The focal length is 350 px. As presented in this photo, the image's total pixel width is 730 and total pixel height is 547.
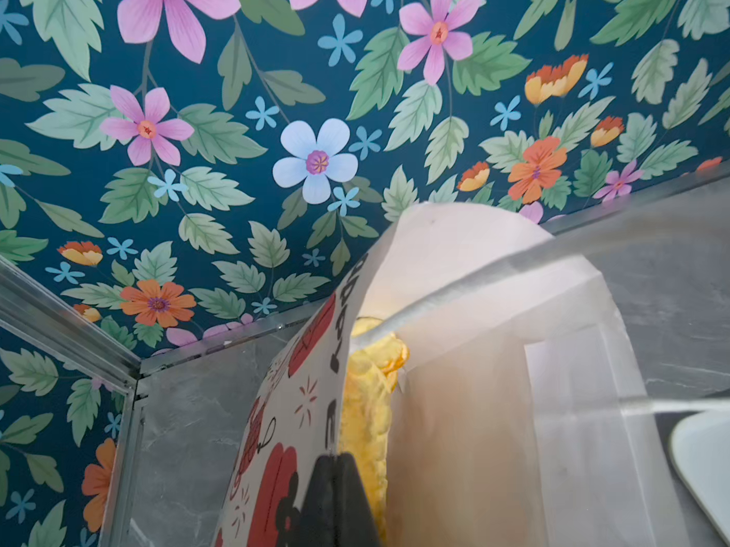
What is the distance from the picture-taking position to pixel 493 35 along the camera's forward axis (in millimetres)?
318

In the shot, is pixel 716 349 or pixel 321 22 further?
pixel 716 349

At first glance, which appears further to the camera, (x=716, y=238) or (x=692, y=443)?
(x=716, y=238)

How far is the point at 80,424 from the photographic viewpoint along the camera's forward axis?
0.402m

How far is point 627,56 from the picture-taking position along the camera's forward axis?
14.48 inches

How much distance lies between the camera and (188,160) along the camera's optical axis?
314mm

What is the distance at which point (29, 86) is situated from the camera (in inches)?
9.57

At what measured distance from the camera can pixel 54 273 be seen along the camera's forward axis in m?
0.355

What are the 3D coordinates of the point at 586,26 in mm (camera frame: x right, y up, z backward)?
(201, 211, -336)

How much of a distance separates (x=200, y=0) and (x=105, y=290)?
0.312 metres

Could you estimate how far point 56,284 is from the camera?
1.198 feet

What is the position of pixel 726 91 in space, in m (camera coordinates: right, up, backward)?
(0.407, 0.193, -0.430)

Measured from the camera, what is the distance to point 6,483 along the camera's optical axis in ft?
1.007

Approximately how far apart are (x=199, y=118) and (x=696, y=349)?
0.506 m

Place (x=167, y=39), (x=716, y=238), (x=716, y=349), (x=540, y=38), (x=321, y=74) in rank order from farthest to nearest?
(x=716, y=238) → (x=716, y=349) → (x=540, y=38) → (x=321, y=74) → (x=167, y=39)

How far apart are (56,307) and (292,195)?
303mm

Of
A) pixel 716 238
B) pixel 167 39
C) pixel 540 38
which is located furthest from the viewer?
pixel 716 238

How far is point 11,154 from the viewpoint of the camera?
26.8 cm

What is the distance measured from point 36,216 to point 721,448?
0.633 m

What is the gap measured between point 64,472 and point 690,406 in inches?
24.83

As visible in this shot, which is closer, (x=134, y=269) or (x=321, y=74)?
(x=321, y=74)

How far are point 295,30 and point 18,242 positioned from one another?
33.2 centimetres

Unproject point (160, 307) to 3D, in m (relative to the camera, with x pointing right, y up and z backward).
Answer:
(-0.264, -0.040, -0.426)
